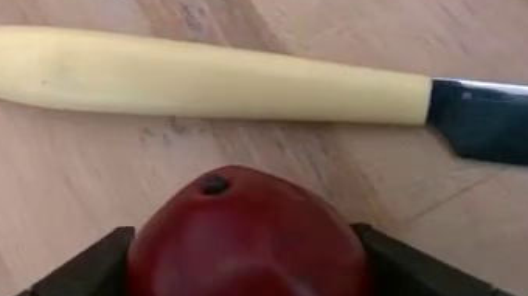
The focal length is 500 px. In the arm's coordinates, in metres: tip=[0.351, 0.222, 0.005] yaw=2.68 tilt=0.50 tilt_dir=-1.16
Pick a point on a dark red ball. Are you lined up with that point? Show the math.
Dark red ball: at (252, 290)
Spot straight below the gripper: (238, 245)
Gap right in the image ≈ 0.012 m
Gap up in the image ≈ 0.000 m
Image right, in the arm's axes = (cos(yaw), sin(yaw)) = (cos(2.68), sin(2.68)) = (-0.895, 0.445)
Image up, in the arm's axes = (-sin(yaw), cos(yaw)) = (-0.445, -0.895)
Move = gap right × image right + gap up × image up = 0.012 × (-0.895, 0.445) + 0.000 × (-0.445, -0.895) = (-0.011, 0.005) m
Target = tip + move = (0.351, 0.222) + (-0.011, 0.005) = (0.340, 0.227) m
Distance to move = √((-0.011)² + 0.005²) = 0.012 m
Lined up (within 0.02 m)? 0.012 < 0.02, so yes
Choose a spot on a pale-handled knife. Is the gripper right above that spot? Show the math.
Pale-handled knife: at (188, 75)
Spot straight below the gripper: (238, 245)
Gap right in the image ≈ -0.011 m
Gap up in the image ≈ 0.037 m
Image right, in the arm's axes = (cos(yaw), sin(yaw)) = (cos(2.68), sin(2.68)) = (-0.895, 0.445)
Image up, in the arm's axes = (-sin(yaw), cos(yaw)) = (-0.445, -0.895)
Move = gap right × image right + gap up × image up = -0.011 × (-0.895, 0.445) + 0.037 × (-0.445, -0.895) = (-0.007, -0.038) m
Target = tip + move = (0.351, 0.222) + (-0.007, -0.038) = (0.344, 0.184) m
Distance to move = √((-0.007)² + (-0.038)²) = 0.039 m
Lined up (within 0.02 m)? 0.039 ≥ 0.02, so no
